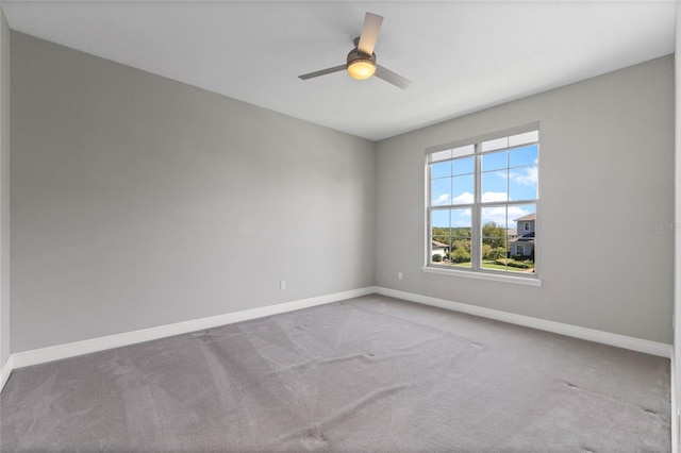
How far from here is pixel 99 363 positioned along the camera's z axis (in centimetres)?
269

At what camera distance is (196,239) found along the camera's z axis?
3586 mm

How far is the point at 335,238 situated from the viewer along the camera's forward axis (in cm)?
506

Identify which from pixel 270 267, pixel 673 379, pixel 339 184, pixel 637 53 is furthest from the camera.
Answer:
pixel 339 184

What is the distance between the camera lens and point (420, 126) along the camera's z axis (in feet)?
15.9

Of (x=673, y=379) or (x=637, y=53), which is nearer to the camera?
(x=673, y=379)

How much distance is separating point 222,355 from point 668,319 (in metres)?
4.13

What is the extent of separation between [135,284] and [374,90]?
3347mm

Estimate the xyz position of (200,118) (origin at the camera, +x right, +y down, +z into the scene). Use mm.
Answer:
(-1635, -1262, 3613)

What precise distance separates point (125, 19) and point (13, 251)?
2.12m

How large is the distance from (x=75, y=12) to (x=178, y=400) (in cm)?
300

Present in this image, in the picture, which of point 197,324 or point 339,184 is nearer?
point 197,324

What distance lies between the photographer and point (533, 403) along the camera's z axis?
2.11m

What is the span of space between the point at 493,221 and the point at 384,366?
2.65 meters

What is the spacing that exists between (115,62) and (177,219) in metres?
1.65

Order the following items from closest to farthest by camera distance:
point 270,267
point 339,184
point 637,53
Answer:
point 637,53, point 270,267, point 339,184

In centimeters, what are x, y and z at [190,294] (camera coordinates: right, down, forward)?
(-171, 77, 354)

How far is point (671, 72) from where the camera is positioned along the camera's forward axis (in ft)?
9.23

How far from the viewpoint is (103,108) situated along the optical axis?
3.01 metres

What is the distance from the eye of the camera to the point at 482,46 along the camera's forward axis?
2.73m

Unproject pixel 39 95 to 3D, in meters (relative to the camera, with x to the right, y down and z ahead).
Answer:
(-2.64, -1.15, 2.71)

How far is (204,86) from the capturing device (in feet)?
11.7
